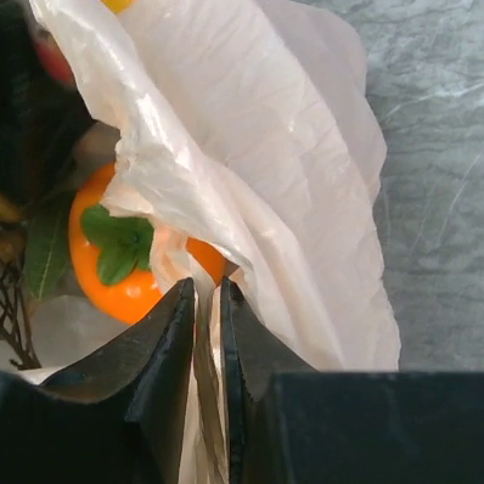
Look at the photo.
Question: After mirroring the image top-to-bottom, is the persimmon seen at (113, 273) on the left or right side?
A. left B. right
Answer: A. left

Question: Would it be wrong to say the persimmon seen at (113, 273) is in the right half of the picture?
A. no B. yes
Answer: B. yes

